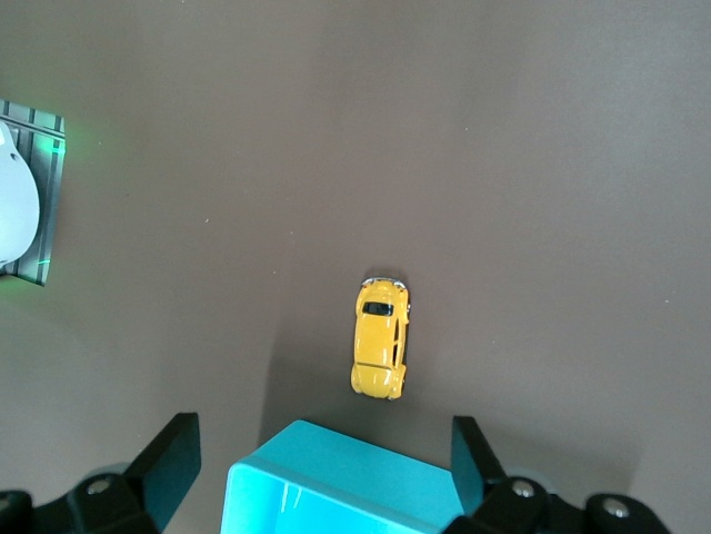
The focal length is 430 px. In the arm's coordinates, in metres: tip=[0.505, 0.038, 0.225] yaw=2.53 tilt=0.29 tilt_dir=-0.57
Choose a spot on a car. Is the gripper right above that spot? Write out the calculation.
Car: pixel (381, 337)
Going straight down, the gripper lands at: (418, 303)
Gap right in the image ≈ -0.027 m
Gap up in the image ≈ -0.025 m
Image right, in the arm's axes = (cos(yaw), sin(yaw)) = (cos(2.53), sin(2.53)) = (-0.819, 0.574)
Image up, in the arm's axes = (-sin(yaw), cos(yaw)) = (-0.574, -0.819)
Move = gap right × image right + gap up × image up = -0.027 × (-0.819, 0.574) + (-0.025) × (-0.574, -0.819) = (0.036, 0.005) m
Goal = tip + move = (0.505, 0.038) + (0.036, 0.005) = (0.541, 0.043) m
Distance to move = √(0.036² + 0.005²) = 0.036 m
Lined up (within 0.02 m)? 0.036 ≥ 0.02, so no
